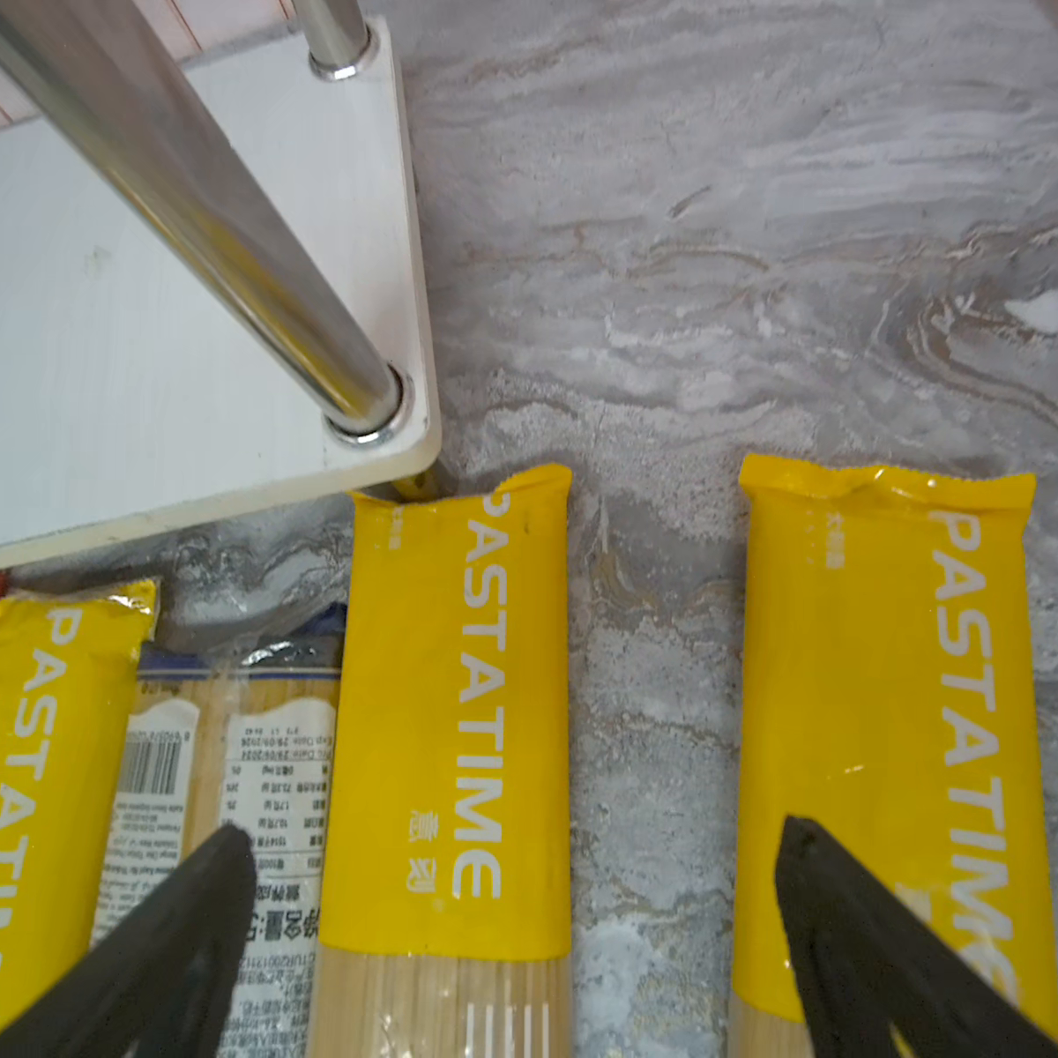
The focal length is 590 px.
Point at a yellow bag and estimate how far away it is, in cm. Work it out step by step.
Pixel: (444, 715)
Edges: (335, 762), (567, 762)
Apparent span = 567 − 335 = 232 px
Actual span ≈ 8.2 cm
Depth = focal length × actual span / apparent span = 590 × 8.2 / 232 = 20.9 cm
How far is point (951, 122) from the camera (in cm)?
26.4
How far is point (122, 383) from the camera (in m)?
0.215
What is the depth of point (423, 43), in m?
0.339
